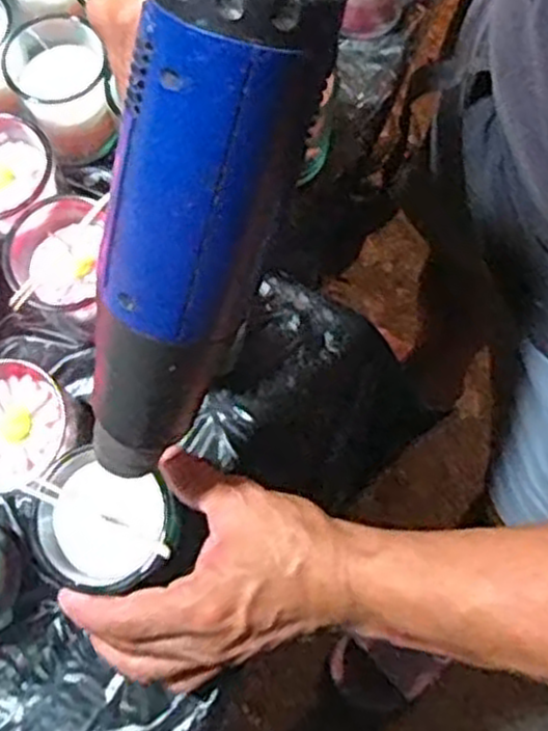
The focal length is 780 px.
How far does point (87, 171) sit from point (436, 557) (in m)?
0.35

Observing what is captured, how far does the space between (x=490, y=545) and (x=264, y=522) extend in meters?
0.11

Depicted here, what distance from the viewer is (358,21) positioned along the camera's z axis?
0.58 m

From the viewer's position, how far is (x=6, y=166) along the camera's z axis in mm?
480

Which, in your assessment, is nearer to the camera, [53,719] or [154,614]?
[154,614]

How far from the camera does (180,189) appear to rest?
0.28m

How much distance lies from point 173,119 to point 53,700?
372 millimetres

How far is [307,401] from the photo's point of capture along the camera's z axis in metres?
0.54

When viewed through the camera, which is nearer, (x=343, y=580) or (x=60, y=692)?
(x=343, y=580)

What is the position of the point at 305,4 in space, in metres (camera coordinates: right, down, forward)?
(0.011, -0.117, 0.239)

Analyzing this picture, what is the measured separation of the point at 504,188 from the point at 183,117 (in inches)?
11.30

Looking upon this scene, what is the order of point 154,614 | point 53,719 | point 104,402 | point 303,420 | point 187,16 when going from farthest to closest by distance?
point 303,420 → point 53,719 → point 154,614 → point 104,402 → point 187,16

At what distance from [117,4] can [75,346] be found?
0.28m

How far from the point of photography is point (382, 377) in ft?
1.86

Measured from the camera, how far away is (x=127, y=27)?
294 mm

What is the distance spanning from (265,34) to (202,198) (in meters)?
0.06

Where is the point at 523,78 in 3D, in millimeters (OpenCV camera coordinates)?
(107, -124, 329)

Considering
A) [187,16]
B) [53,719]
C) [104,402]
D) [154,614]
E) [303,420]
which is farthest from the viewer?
[303,420]

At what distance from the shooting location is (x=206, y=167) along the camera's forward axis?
0.27 m

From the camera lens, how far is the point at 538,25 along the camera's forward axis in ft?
0.99

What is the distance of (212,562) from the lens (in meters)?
0.43

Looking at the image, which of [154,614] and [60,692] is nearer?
[154,614]

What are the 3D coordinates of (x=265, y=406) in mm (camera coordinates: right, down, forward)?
(-8, 23, 532)
